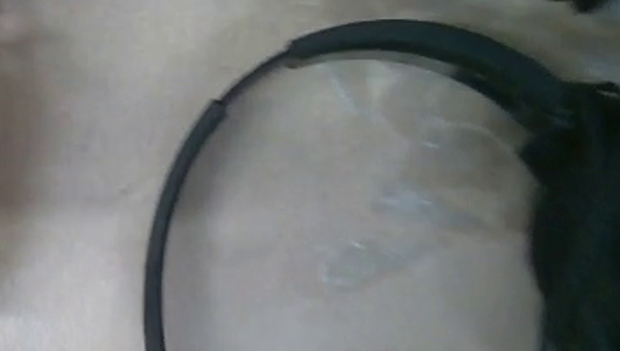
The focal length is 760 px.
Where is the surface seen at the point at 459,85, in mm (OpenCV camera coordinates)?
(41, -25, 229)

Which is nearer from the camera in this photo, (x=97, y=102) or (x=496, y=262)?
(x=97, y=102)

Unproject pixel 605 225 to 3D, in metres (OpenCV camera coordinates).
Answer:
(0.069, 0.013, 0.195)

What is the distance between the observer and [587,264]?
0.198 meters

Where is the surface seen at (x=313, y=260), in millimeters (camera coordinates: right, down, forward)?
(0, 26, 229)

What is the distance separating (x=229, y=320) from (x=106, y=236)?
0.045 meters

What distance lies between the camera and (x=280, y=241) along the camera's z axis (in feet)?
0.743

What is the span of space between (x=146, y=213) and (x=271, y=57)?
0.058 meters

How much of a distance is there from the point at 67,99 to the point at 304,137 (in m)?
0.070

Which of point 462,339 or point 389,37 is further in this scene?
point 462,339

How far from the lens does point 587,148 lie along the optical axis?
0.197 meters

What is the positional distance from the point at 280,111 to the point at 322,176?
0.89 inches

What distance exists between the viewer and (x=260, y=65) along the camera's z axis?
21.7cm

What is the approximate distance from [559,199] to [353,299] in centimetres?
6.3

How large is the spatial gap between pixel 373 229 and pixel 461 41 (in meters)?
0.058

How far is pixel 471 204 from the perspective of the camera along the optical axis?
0.233m

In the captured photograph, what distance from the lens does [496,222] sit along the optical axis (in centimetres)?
23.5

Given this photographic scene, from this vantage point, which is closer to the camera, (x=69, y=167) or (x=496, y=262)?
(x=69, y=167)

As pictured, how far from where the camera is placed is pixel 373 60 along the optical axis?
0.225m

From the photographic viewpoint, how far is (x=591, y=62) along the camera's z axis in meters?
0.233

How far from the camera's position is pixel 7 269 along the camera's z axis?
0.709ft
